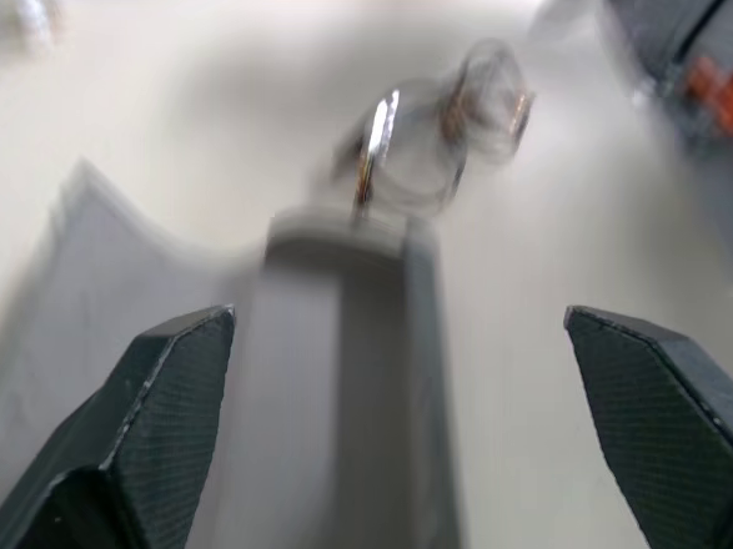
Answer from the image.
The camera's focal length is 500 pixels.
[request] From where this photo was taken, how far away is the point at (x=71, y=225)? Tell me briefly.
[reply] Roughly 16.5 cm.
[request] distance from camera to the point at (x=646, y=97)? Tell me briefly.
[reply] Roughly 29.7 cm from the viewpoint.
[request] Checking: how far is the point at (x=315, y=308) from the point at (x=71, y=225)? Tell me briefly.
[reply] Around 8.8 cm, point to point.
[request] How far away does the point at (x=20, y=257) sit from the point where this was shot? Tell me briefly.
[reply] Depth: 15.4 cm.
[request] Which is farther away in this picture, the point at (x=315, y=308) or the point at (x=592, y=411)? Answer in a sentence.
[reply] That's the point at (x=315, y=308).
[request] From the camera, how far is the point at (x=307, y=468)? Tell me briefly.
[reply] Depth: 13.6 cm.
